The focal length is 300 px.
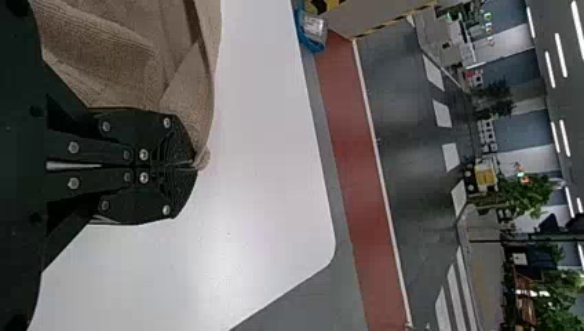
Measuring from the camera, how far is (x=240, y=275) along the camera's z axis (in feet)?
1.095

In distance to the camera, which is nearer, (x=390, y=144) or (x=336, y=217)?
(x=336, y=217)

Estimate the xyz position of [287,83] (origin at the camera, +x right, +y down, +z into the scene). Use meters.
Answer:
(-0.015, -0.126, 0.466)

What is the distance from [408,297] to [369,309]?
0.954 metres

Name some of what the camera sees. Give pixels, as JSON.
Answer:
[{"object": "towel", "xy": [130, 55]}]

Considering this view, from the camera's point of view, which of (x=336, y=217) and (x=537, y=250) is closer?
(x=336, y=217)

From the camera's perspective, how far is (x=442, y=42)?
6.106 metres

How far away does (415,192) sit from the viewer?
3894 millimetres

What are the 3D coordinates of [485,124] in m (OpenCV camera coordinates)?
(8.012, -1.672, 12.585)

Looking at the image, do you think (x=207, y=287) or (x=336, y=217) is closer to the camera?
(x=207, y=287)

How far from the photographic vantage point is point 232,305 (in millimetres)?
318

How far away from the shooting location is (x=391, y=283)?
2.757 meters

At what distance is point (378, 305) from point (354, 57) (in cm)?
227.5

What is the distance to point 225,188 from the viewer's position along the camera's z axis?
33.7cm

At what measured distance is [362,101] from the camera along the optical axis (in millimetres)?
2939

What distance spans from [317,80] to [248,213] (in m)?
2.012

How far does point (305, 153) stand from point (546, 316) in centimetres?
1116.7

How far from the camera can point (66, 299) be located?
21.2cm
